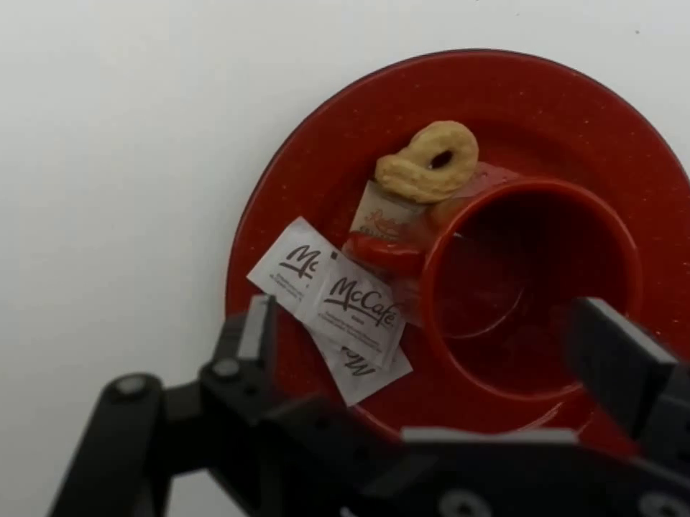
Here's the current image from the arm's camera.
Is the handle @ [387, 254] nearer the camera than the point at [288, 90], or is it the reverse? The nearer one is the handle @ [387, 254].
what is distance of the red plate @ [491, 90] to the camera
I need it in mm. Depth: 269 millimeters.
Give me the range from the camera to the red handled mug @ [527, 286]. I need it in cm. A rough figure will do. About 29 centimeters.
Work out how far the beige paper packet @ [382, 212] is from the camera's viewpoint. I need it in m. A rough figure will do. Roughly 0.28 meters from the viewpoint.
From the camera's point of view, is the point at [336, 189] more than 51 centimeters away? No.
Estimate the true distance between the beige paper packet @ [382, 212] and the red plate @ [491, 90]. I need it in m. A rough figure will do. roughly 0.08 meters
